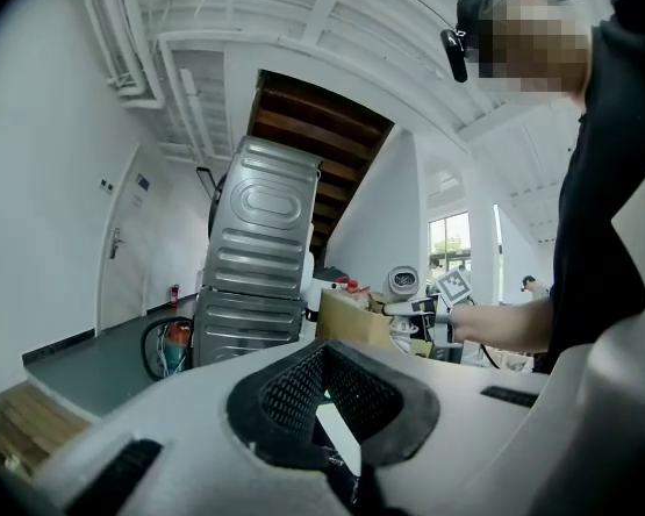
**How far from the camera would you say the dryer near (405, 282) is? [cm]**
approximately 33.1 centimetres

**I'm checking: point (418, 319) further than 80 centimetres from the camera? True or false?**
false

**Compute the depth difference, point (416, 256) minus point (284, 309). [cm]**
approximately 33.3 centimetres

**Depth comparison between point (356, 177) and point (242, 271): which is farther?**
point (356, 177)

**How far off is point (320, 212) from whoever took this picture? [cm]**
approximately 215.6 centimetres

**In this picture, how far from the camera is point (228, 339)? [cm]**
approximately 73.8 centimetres

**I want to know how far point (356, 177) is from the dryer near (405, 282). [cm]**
approximately 180.3 centimetres

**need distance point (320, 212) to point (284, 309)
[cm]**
approximately 156.3 centimetres

